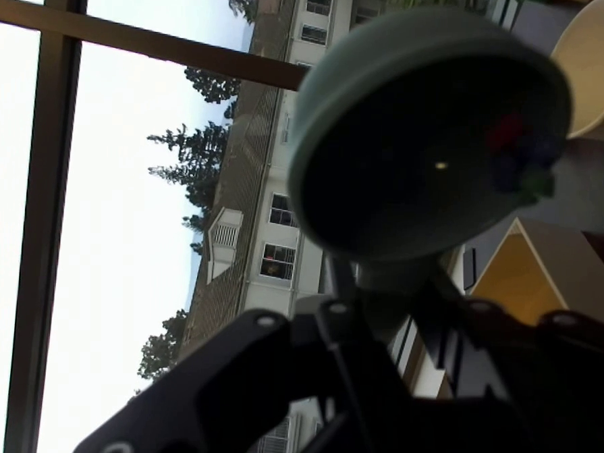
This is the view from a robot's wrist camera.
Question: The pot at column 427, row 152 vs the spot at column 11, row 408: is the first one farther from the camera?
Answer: No.

